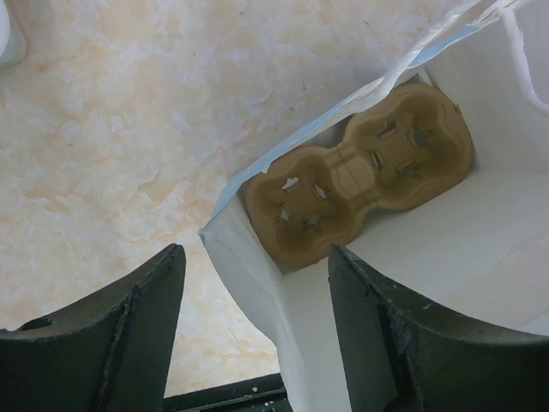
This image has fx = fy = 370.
would 470 mm of forward travel leave the gripper short of the brown cup carrier
(A) Yes
(B) No

(B)

What distance is the white bag @ (531, 89) from the robot's fingertips?
(A) 218 mm
(B) 432 mm
(C) 56 mm
(D) 110 mm

(A)

Could you work out how far sideways the hand needs to shift to line up with the brown cup carrier?
(A) 149 mm right
(B) 149 mm left

(A)

